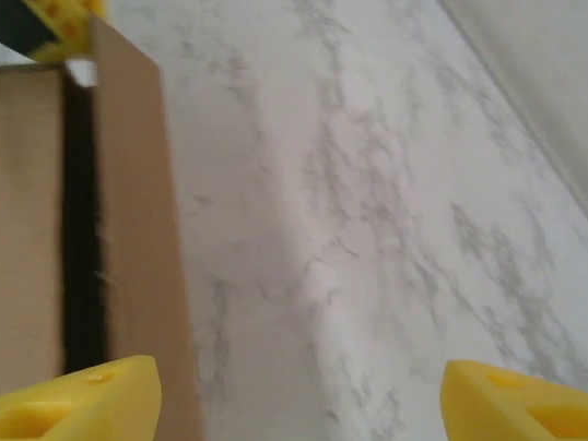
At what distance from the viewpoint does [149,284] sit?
0.21m

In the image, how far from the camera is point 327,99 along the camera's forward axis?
499mm

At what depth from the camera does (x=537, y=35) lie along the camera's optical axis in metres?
0.54

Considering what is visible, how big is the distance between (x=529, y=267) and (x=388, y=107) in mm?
243

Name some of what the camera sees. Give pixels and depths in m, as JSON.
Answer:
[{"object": "box", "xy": [134, 233], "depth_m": 0.210}]

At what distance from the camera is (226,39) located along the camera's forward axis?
0.50 meters

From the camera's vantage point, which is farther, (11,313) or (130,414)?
(11,313)

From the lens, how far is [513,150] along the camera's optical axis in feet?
1.75

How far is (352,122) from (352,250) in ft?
0.52

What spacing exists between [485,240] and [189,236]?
0.32 m

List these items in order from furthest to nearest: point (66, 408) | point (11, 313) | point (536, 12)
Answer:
point (536, 12) → point (11, 313) → point (66, 408)

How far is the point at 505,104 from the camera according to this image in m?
0.57

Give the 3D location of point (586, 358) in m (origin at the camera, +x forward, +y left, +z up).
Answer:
(0.438, -0.301, -0.142)

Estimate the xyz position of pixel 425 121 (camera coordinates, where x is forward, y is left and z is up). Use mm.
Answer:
(520, -161, 121)

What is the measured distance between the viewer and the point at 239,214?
1.363ft

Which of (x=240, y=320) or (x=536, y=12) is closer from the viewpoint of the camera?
(x=240, y=320)

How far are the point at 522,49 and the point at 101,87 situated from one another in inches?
21.77

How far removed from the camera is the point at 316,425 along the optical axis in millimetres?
355
